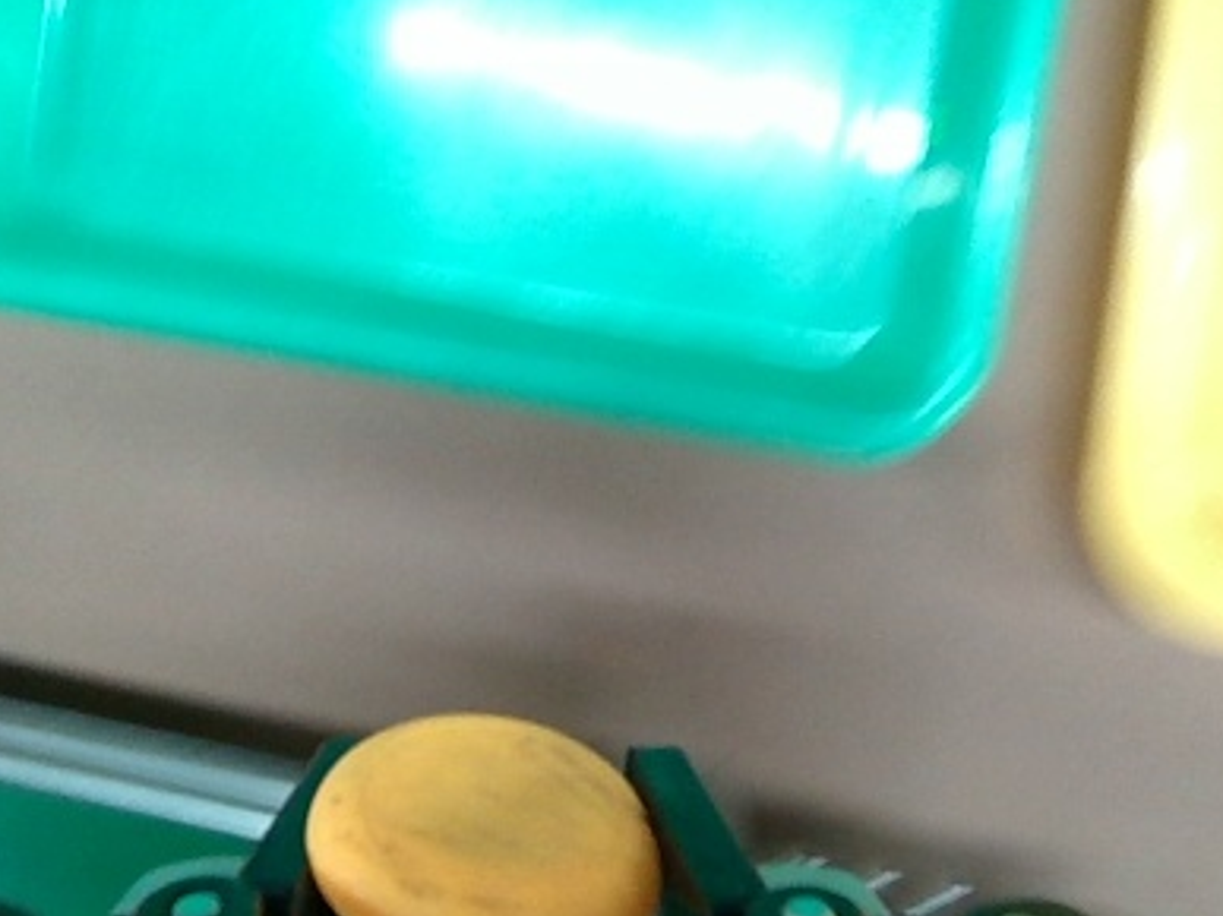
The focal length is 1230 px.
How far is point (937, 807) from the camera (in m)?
0.297
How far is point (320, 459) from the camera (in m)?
0.301
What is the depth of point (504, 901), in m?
0.121
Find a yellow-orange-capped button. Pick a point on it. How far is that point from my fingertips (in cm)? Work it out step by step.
Where the fingertips would meet: at (515, 813), depth ≈ 16.4 cm
Yellow-orange-capped button: at (478, 844), depth ≈ 12.6 cm
Ahead = object depth - fingertip depth = 12.6 - 16.4 = -3.8 cm
Right of the fingertips ≈ -0.1 cm
Down from the fingertips ≈ -1.0 cm
Distance = √(ahead² + right² + down²) = √((-3.8)² + (-0.1)² + (-1.0)²) = 3.9 cm
